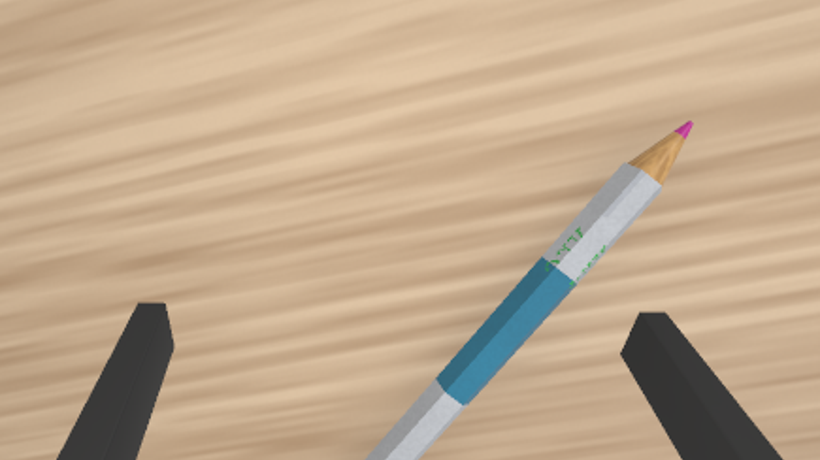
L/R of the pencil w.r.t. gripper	right
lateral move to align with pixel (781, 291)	right: 79 millimetres
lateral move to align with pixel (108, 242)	left: 65 millimetres
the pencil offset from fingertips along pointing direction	7 millimetres
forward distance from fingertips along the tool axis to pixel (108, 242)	30 millimetres
